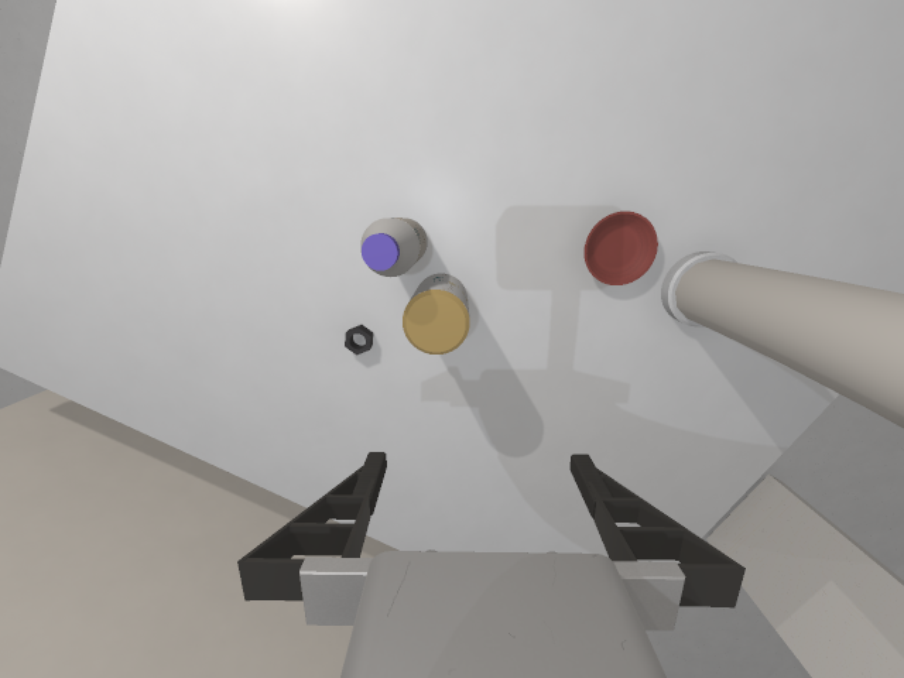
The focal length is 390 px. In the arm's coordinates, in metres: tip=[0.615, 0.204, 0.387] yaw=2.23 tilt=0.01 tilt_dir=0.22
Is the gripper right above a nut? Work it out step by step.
Nut: at (356, 346)
Where the gripper would land: (466, 307)
Error right in the picture ≈ -0.142 m
Error up in the picture ≈ -0.052 m
Picture right, in the arm's axes = (cos(yaw), sin(yaw)) = (cos(2.23), sin(2.23)) = (-0.612, 0.790)
Picture up, in the arm's axes = (-sin(yaw), cos(yaw)) = (-0.790, -0.612)
Move = error right · picture right + error up · picture up = -0.142 · (-0.612, 0.790) + (-0.052) · (-0.790, -0.612) = (0.128, -0.080) m
Goal = tip + move = (0.615, 0.204) + (0.128, -0.080) = (0.743, 0.124) m
Distance to move = √(0.128² + (-0.080)²) = 0.151 m
Lined up (within 0.02 m)? 0.151 ≥ 0.02, so no
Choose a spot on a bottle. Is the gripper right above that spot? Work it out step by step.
Bottle: at (386, 247)
Where the gripper would land: (466, 307)
Error right in the picture ≈ -0.070 m
Error up in the picture ≈ 0.085 m
Picture right, in the arm's axes = (cos(yaw), sin(yaw)) = (cos(2.23), sin(2.23)) = (-0.612, 0.790)
Picture up, in the arm's axes = (-sin(yaw), cos(yaw)) = (-0.790, -0.612)
Move = error right · picture right + error up · picture up = -0.070 · (-0.612, 0.790) + 0.085 · (-0.790, -0.612) = (-0.024, -0.107) m
Goal = tip + move = (0.615, 0.204) + (-0.024, -0.107) = (0.591, 0.097) m
Distance to move = √((-0.024)² + (-0.107)²) = 0.110 m
Lined up (within 0.02 m)? 0.110 ≥ 0.02, so no
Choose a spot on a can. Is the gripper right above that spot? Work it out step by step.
Can: at (437, 315)
Where the gripper would land: (466, 307)
Error right in the picture ≈ -0.031 m
Error up in the picture ≈ 0.019 m, ignoring height (the point only appears below the landing spot because of the viewpoint)
Picture right, in the arm's axes = (cos(yaw), sin(yaw)) = (cos(2.23), sin(2.23)) = (-0.612, 0.790)
Picture up, in the arm's axes = (-sin(yaw), cos(yaw)) = (-0.790, -0.612)
Move = error right · picture right + error up · picture up = -0.031 · (-0.612, 0.790) + 0.019 · (-0.790, -0.612) = (0.004, -0.036) m
Goal = tip + move = (0.615, 0.204) + (0.004, -0.036) = (0.619, 0.168) m
Distance to move = √(0.004² + (-0.036)²) = 0.036 m
Lined up (within 0.02 m)? 0.036 ≥ 0.02, so no
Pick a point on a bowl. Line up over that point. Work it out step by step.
Bowl: at (620, 247)
Where the gripper would land: (466, 307)
Error right in the picture ≈ 0.183 m
Error up in the picture ≈ 0.075 m
Picture right, in the arm's axes = (cos(yaw), sin(yaw)) = (cos(2.23), sin(2.23)) = (-0.612, 0.790)
Picture up, in the arm's axes = (-sin(yaw), cos(yaw)) = (-0.790, -0.612)
Move = error right · picture right + error up · picture up = 0.183 · (-0.612, 0.790) + 0.075 · (-0.790, -0.612) = (-0.171, 0.099) m
Goal = tip + move = (0.615, 0.204) + (-0.171, 0.099) = (0.444, 0.303) m
Distance to move = √((-0.171)² + 0.099²) = 0.198 m
Already lined up (within 0.02 m)? 0.198 ≥ 0.02, so no
